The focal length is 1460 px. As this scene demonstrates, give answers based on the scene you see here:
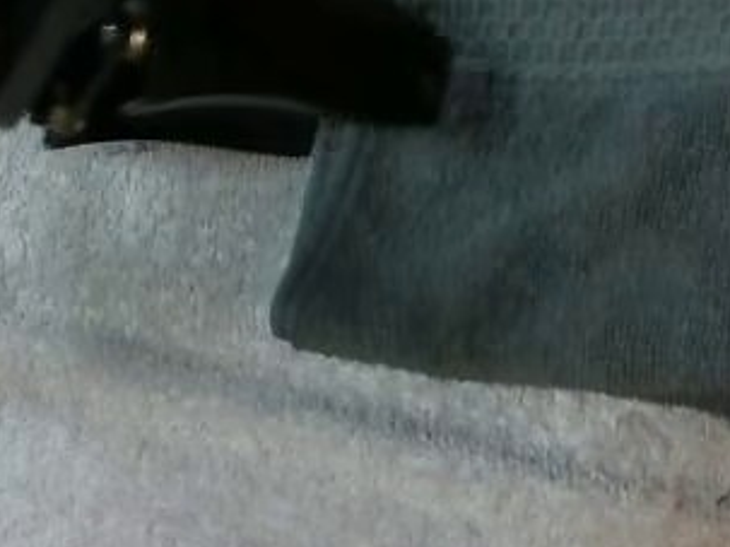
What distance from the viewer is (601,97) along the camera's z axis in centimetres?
36.4

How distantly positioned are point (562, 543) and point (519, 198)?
0.282 feet

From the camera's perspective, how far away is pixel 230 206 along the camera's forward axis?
0.403 meters

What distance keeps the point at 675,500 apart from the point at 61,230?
0.618ft

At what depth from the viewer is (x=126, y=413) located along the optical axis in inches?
15.87

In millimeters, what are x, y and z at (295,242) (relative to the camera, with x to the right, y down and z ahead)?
(-19, -8, 391)

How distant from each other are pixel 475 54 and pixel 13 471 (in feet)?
0.568

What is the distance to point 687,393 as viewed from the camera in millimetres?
349

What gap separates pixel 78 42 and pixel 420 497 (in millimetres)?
144

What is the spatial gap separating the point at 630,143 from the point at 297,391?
107 millimetres

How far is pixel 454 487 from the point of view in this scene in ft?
1.205

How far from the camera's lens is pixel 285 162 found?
15.73 inches

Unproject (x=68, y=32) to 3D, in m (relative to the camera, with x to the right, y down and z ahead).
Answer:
(-0.060, -0.049, 0.298)

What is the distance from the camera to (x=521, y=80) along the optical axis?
1.221 ft

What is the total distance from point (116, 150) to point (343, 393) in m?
0.100

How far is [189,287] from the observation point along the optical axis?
403mm

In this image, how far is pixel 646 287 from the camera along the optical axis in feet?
1.171

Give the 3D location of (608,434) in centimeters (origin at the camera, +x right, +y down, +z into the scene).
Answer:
(5.9, 3.9, 35.6)
